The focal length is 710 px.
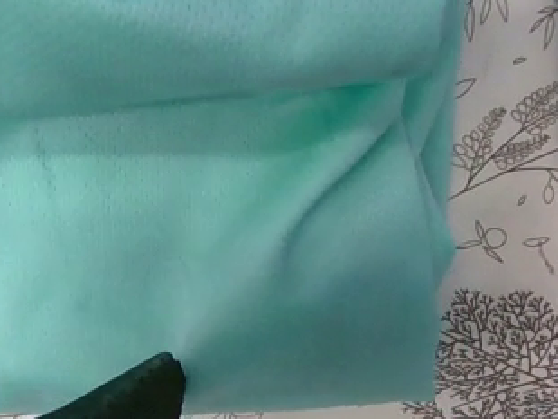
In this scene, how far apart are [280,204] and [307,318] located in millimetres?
26

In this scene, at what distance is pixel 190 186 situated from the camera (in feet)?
0.48

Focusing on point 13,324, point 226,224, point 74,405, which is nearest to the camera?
point 74,405

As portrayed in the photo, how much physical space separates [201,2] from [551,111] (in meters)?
0.10

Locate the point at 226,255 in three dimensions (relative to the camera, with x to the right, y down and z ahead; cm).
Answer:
(-1.0, 1.0, 14.9)

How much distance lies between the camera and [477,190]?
18.1 centimetres

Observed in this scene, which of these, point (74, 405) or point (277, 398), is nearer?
point (74, 405)

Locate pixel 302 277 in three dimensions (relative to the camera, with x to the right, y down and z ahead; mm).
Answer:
(5, 14, 148)

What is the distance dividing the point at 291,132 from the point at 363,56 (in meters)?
0.03

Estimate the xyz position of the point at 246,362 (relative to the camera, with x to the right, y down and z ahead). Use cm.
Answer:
(-0.7, 3.4, 15.8)

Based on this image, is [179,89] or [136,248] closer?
[179,89]

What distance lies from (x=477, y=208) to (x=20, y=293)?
112 millimetres

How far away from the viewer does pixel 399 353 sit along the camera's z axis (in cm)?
16.1

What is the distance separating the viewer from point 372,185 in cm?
14.3

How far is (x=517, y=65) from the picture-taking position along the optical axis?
0.563 feet

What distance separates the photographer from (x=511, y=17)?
0.17 metres

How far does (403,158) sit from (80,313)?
82 millimetres

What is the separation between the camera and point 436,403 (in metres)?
0.20

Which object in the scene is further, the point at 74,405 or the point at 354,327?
the point at 354,327

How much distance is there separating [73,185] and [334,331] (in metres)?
0.06

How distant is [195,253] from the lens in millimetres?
151

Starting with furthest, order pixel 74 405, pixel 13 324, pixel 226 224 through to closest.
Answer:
1. pixel 13 324
2. pixel 226 224
3. pixel 74 405

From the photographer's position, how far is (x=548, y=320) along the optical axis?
7.26 inches
